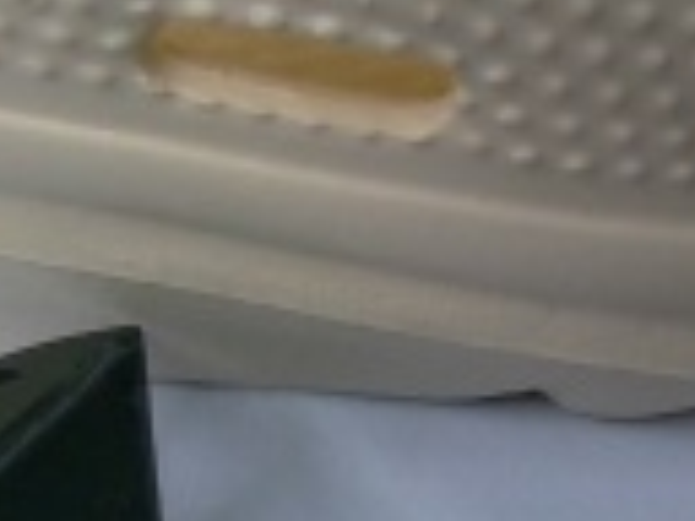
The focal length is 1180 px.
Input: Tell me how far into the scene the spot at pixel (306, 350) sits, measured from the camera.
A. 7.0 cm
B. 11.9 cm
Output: B.
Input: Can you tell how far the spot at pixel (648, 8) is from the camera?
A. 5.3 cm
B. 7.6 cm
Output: B.
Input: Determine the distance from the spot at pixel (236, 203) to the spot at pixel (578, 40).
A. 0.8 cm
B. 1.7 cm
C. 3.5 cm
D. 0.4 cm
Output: C.
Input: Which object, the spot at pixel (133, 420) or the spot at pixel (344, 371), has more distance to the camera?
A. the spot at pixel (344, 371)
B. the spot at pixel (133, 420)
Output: A.
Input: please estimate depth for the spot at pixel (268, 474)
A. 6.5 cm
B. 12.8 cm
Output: B.
